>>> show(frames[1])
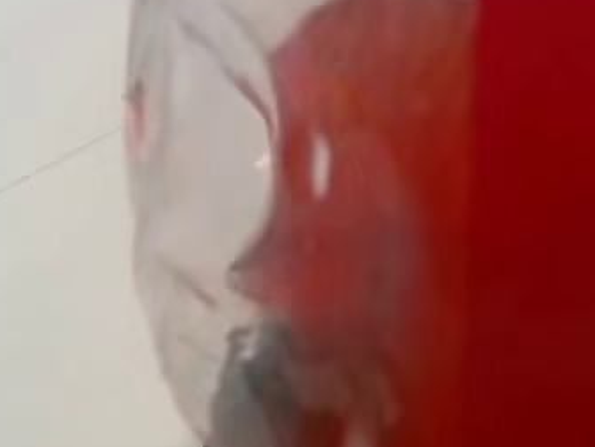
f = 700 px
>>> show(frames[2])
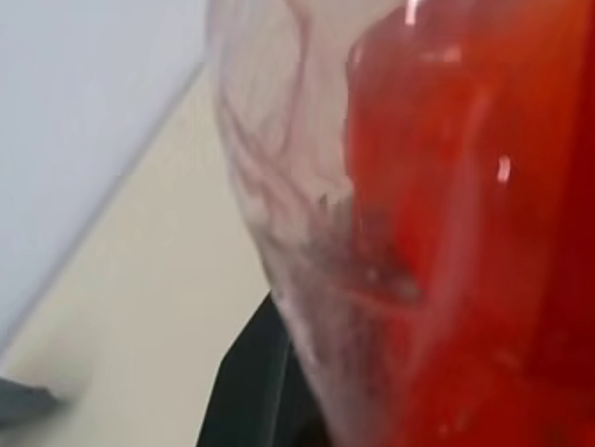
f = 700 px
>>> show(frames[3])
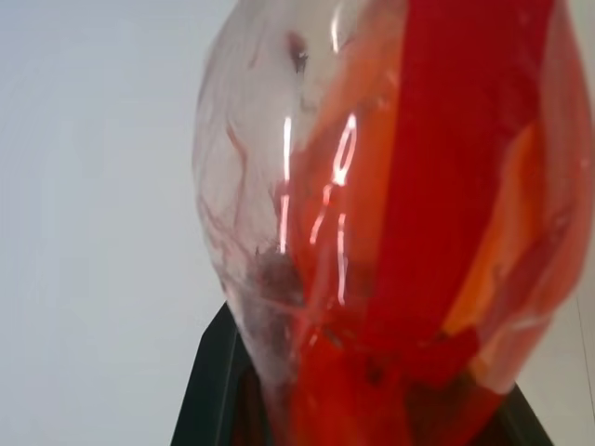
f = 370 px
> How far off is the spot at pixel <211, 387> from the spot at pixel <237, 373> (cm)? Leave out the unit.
0.5
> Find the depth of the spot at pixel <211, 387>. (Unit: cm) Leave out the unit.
6.1
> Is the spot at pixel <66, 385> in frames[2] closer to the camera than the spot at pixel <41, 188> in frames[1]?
No.
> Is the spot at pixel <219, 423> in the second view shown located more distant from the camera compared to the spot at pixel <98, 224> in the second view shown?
No.
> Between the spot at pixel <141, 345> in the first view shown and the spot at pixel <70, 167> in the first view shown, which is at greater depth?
spot at pixel <70, 167> in the first view shown
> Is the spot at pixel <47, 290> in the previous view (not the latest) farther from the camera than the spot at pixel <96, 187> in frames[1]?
Yes.
